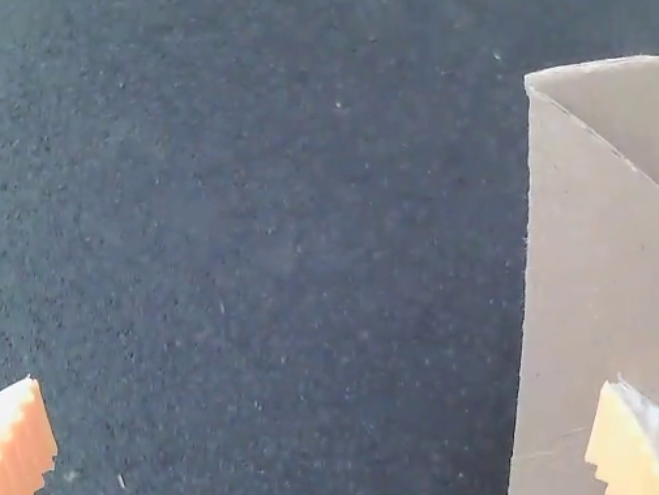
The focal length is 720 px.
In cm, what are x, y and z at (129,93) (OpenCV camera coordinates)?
(-8.4, -6.6, 28.7)

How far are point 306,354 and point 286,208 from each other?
0.058 metres

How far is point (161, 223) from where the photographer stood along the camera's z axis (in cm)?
27.1

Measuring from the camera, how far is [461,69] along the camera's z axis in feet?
1.024

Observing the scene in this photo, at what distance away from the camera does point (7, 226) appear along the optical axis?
0.262m

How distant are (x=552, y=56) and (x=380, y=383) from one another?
179 mm

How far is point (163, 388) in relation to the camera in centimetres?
25.2

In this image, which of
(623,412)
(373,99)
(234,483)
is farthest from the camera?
(373,99)

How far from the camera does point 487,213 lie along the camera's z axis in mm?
291

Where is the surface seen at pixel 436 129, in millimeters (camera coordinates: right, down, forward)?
(45, -50, 300)

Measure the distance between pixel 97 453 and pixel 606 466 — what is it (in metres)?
0.186

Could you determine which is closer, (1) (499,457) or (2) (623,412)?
(2) (623,412)

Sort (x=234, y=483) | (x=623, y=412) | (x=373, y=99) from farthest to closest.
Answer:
1. (x=373, y=99)
2. (x=234, y=483)
3. (x=623, y=412)

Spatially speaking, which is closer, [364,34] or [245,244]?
[245,244]

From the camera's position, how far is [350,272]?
275mm

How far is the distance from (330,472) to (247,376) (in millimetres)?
46

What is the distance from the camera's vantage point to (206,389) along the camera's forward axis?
0.832ft

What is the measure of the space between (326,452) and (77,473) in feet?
0.304

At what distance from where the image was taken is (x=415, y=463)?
0.255 m

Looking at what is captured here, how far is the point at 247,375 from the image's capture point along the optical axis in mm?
257

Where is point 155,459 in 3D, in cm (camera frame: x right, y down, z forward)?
(-6.2, 7.5, 24.3)

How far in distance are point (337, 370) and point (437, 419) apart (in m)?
0.042

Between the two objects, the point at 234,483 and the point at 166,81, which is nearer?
the point at 234,483
